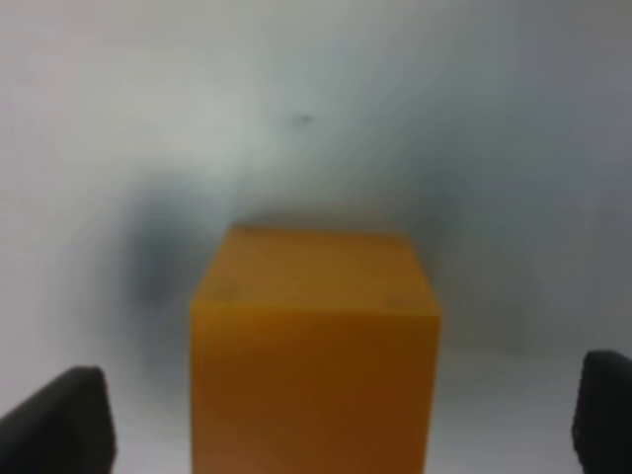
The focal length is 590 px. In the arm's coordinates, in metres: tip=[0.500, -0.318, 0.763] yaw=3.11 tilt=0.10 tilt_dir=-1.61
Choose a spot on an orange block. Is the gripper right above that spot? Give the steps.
Orange block: pixel (314, 346)
Spot straight below the gripper: (337, 393)
Error right in the image ≈ -0.005 m
Error up in the image ≈ 0.019 m
Image right, in the arm's axes = (cos(yaw), sin(yaw)) = (cos(3.11), sin(3.11)) = (-1.000, 0.032)
Image up, in the arm's axes = (-sin(yaw), cos(yaw)) = (-0.032, -1.000)
Move = error right * image right + error up * image up = -0.005 * (-1.000, 0.032) + 0.019 * (-0.032, -1.000) = (0.004, -0.019) m
Target = tip + move = (0.500, -0.318) + (0.004, -0.019) = (0.504, -0.337) m
Distance to move = sqrt(0.004^2 + (-0.019)^2) = 0.019 m
Lined up (within 0.02 m)? 0.019 < 0.02, so yes
